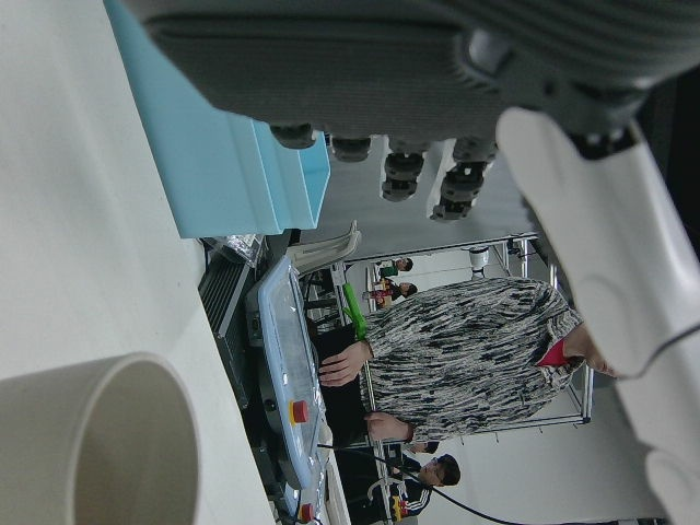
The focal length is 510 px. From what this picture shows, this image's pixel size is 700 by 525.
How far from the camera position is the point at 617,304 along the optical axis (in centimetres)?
8.3

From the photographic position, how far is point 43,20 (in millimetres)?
300

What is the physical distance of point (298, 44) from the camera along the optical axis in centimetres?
7.6

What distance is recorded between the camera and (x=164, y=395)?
0.19 m

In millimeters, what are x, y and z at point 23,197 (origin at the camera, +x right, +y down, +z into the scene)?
(-173, -33, 266)

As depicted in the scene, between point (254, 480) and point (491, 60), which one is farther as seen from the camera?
point (254, 480)

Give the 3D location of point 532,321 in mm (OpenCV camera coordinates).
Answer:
(536, 181, 1505)

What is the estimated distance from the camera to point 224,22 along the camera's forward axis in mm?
76

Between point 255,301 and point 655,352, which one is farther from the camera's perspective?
point 255,301

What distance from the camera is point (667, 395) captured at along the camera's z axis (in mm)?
86

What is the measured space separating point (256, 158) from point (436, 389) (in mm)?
1262

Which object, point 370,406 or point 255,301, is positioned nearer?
point 255,301

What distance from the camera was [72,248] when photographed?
0.30 m

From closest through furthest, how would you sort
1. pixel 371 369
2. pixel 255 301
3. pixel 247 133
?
pixel 247 133
pixel 255 301
pixel 371 369

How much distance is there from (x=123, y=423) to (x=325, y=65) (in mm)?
166

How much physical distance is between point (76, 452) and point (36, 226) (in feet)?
0.62

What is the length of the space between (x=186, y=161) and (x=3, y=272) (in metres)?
0.20

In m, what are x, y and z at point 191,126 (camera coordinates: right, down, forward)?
(-0.129, -0.108, 0.408)

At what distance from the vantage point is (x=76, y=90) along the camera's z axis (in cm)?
32.4

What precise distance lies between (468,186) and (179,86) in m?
0.29

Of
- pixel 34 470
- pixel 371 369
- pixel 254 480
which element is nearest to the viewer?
pixel 34 470

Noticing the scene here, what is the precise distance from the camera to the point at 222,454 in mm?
476

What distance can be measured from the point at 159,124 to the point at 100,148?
0.07 meters
